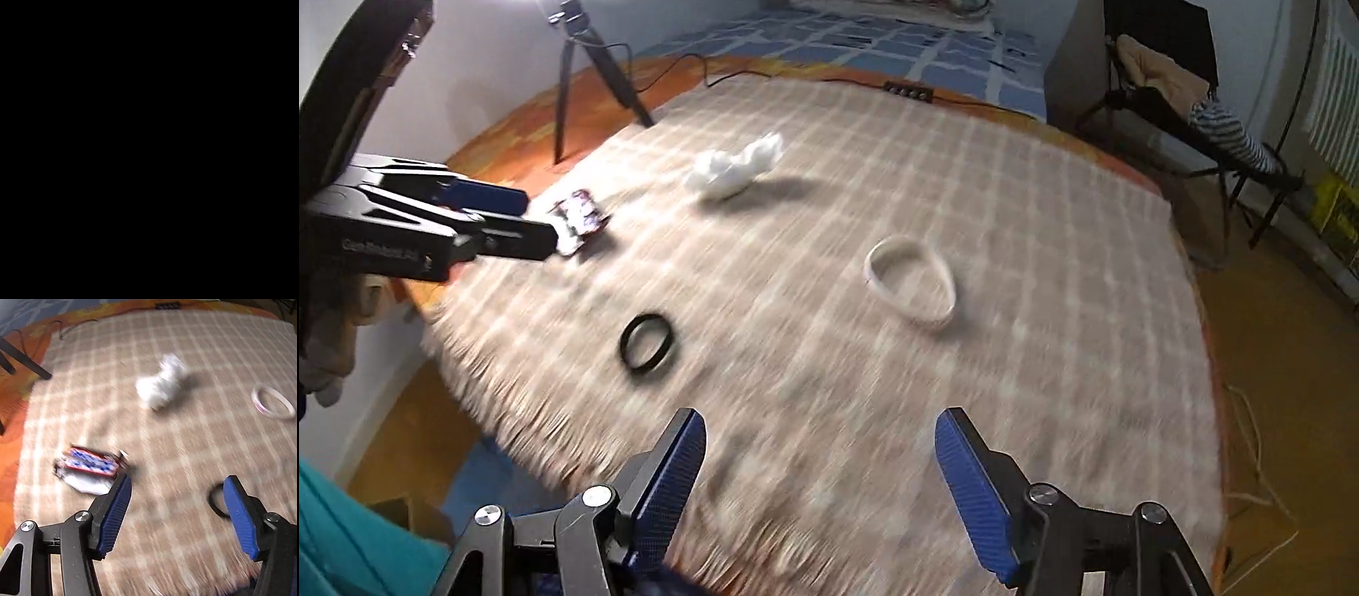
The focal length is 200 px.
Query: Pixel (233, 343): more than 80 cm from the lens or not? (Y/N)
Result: N
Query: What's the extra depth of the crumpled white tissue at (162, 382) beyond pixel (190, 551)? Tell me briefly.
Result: By about 5.3 cm.
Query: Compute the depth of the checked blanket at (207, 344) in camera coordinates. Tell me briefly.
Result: Somewhere near 32.9 cm.
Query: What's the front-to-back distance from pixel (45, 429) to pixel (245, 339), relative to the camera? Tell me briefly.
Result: Looks like 8.8 cm.
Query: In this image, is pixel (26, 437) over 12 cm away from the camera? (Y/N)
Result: Y
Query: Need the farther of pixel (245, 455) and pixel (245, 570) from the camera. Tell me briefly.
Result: pixel (245, 455)
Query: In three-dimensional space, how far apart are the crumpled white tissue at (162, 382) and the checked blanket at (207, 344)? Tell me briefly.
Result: Just about 17.5 cm.
